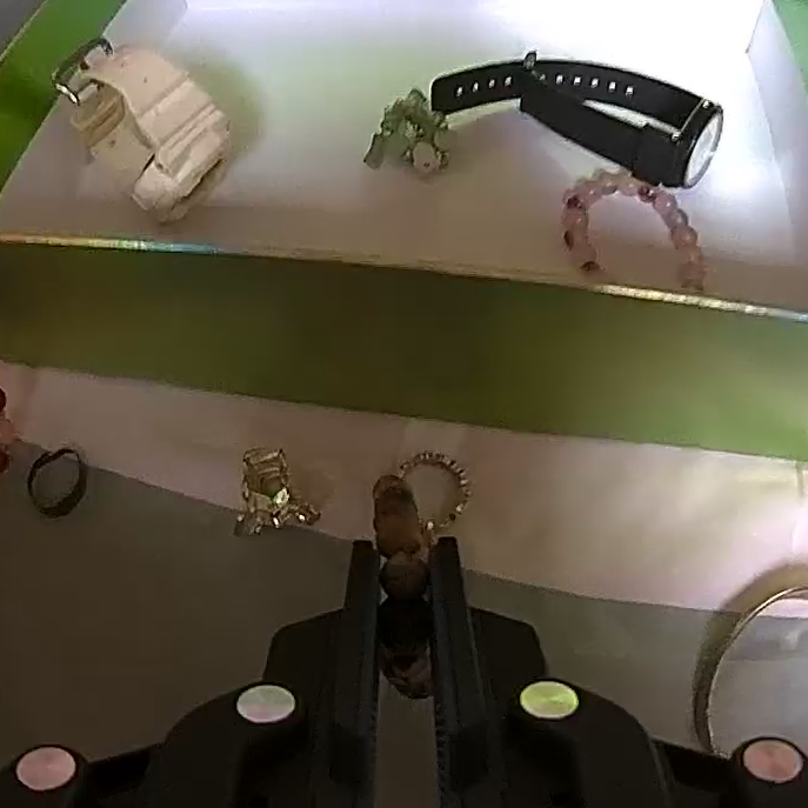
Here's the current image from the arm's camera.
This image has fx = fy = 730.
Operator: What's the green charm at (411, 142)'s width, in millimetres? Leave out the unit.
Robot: 27
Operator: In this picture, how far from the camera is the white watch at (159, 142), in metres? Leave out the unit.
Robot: 0.20
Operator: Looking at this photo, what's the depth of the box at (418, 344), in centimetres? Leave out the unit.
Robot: 17
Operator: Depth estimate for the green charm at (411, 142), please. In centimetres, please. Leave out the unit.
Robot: 25
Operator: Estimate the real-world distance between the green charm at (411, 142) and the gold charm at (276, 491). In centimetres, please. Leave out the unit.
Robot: 13
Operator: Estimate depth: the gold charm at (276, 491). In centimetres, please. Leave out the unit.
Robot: 20
